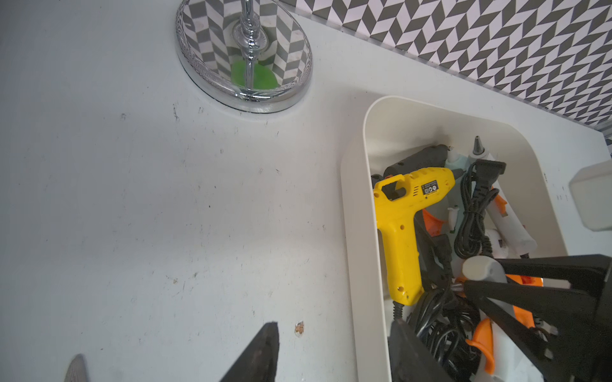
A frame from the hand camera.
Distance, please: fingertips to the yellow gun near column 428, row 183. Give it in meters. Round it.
0.18
